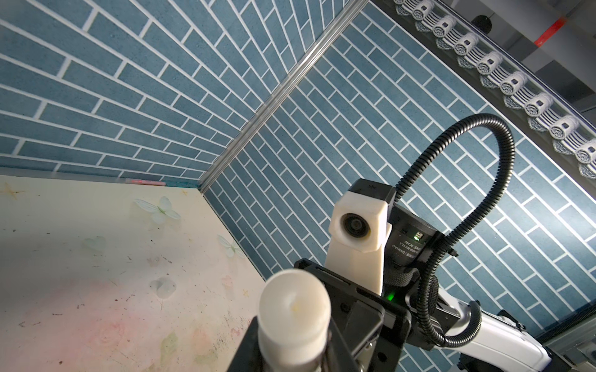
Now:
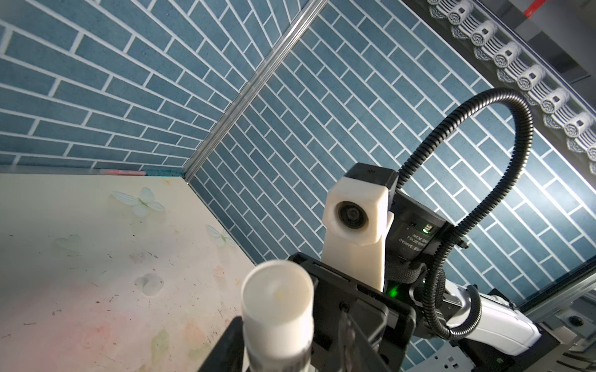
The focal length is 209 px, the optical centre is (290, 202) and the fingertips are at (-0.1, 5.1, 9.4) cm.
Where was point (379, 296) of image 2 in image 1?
[377, 298]
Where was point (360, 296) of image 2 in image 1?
[359, 298]
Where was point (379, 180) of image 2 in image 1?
[379, 195]
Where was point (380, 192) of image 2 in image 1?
[380, 205]
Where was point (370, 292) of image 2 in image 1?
[369, 295]
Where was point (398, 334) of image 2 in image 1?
[395, 334]
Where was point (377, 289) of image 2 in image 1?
[375, 292]
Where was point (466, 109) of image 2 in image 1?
[453, 132]
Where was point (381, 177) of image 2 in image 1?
[381, 192]
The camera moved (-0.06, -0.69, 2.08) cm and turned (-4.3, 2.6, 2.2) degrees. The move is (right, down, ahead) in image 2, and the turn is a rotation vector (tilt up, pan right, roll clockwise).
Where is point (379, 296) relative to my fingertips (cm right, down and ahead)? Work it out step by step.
In image 1: (377, 298)
Lens distortion: small
With the camera's turn undone = (377, 298) rotated by (4.3, -2.6, -2.2) degrees = (367, 275)
Disparity in y = 275 - 296 = -21 px
Pixels from centre = 275 - 202 = 73 px
Depth = (focal length * move down - pixels from centre * move ahead) / disparity = (209 * (-0.69) - 73 * 2.08) / (-21) = (-144.21 - 151.84) / (-21) = -296.05 / (-21) = 14.1 cm
Right of the camera ≈ 6.0 cm
Down from the camera ≈ 5.9 cm
Offset = (right, down, depth) - fingertips = (6.0, 5.9, 14.1) - (-0.1, 5.1, 9.4) = (6.1, 0.8, 4.7) cm
Between the fingers? no
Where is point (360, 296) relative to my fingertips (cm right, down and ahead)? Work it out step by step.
In image 1: (359, 298)
Lens distortion: small
With the camera's turn undone = (359, 298) rotated by (4.3, -2.6, -2.2) degrees = (350, 276)
Disparity in y = 276 - 296 = -20 px
Pixels from centre = 276 - 202 = 74 px
Depth = (focal length * move down - pixels from centre * move ahead) / disparity = (209 * (-0.69) - 74 * 2.08) / (-20) = (-144.21 - 153.92) / (-20) = -298.13 / (-20) = 14.9 cm
Right of the camera ≈ 5.0 cm
Down from the camera ≈ 6.2 cm
Offset = (right, down, depth) - fingertips = (5.0, 6.2, 14.9) - (-0.1, 5.1, 9.4) = (5.1, 1.1, 5.5) cm
Between the fingers? no
